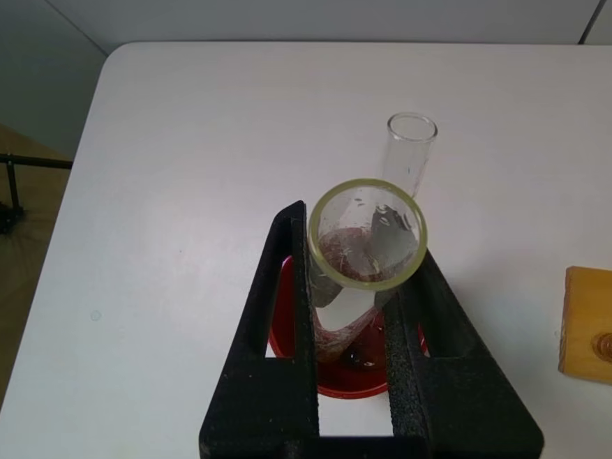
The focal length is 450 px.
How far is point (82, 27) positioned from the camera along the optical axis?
1.336 ft

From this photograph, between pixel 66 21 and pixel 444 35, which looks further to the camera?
pixel 66 21

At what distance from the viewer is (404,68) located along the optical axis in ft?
1.129

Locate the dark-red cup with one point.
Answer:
[340, 377]

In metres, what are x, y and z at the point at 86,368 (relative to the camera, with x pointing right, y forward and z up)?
(-0.171, 0.345, -0.108)

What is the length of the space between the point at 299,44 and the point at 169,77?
12.0 centimetres

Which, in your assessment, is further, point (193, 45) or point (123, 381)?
point (193, 45)

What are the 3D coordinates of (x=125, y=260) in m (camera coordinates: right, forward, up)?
(-0.146, 0.361, -0.025)

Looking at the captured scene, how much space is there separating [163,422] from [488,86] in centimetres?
33.6

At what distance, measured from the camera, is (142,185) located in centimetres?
37.7

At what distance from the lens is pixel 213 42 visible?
1.300 ft

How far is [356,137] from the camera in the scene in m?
0.340

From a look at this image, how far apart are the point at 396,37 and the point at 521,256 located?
0.610ft

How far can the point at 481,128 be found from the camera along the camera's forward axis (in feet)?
1.043

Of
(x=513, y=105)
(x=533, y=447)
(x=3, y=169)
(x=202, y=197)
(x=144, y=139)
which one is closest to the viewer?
(x=533, y=447)

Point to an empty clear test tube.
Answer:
(407, 161)

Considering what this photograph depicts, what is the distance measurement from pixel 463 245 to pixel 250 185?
0.163 meters

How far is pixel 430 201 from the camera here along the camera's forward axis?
314mm

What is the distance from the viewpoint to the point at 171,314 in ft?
1.114
